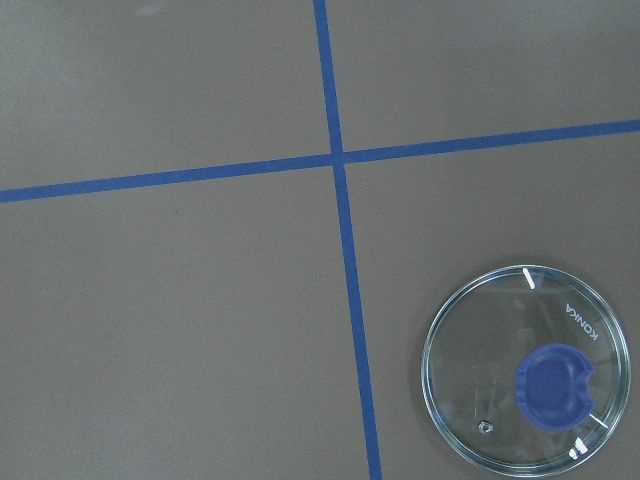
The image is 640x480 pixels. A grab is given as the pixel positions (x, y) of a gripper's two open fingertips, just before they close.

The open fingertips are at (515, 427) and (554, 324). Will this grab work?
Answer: Yes

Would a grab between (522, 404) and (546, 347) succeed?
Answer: No

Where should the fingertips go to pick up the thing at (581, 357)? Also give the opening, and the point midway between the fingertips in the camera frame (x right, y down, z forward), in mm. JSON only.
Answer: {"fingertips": [[511, 424], [561, 330]], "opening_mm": 85, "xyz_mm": [173, 108, 370]}

